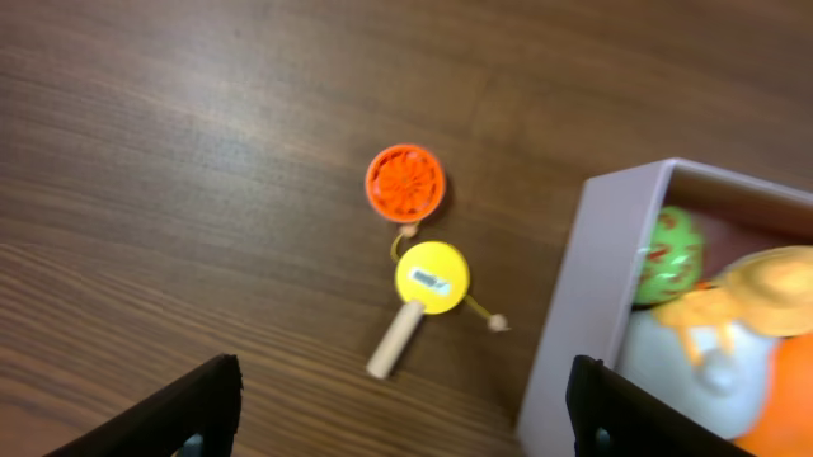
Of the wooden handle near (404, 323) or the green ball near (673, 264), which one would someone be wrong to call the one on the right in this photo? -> The wooden handle.
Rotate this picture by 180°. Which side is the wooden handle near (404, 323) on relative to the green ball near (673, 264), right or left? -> Right.
